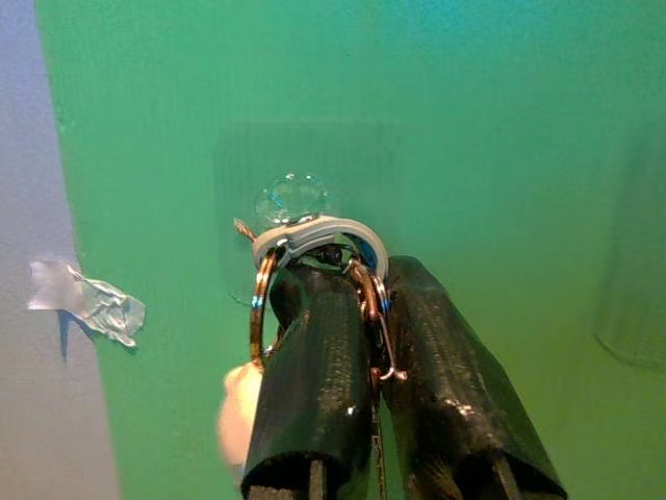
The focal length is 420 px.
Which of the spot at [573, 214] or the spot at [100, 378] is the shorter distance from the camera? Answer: The spot at [573, 214].
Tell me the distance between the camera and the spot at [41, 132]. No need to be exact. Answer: About 15 centimetres.
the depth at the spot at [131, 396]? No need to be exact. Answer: About 17 centimetres.
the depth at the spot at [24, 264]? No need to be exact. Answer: About 17 centimetres.
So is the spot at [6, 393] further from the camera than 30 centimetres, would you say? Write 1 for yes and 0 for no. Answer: 0
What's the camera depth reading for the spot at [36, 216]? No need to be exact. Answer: About 16 centimetres.
